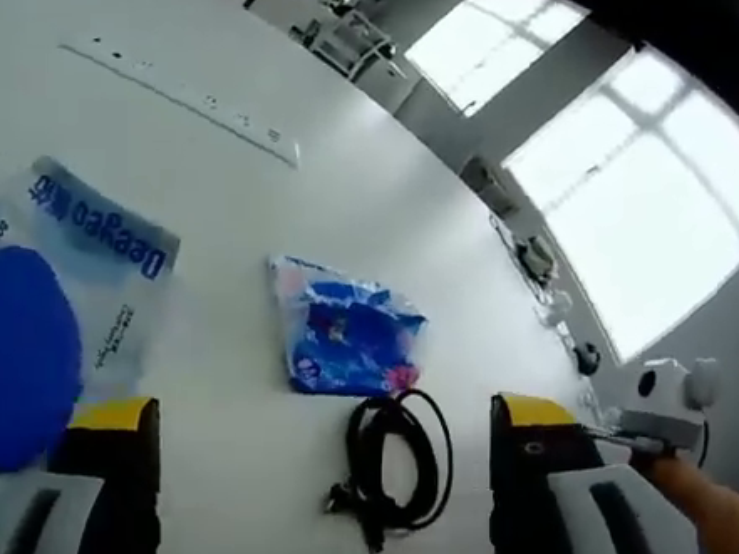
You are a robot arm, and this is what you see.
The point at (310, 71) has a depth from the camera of 0.7 m.
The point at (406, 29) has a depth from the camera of 3.9 m.
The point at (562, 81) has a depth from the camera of 2.3 m.
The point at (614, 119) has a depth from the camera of 2.0 m.
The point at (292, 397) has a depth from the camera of 0.2 m.
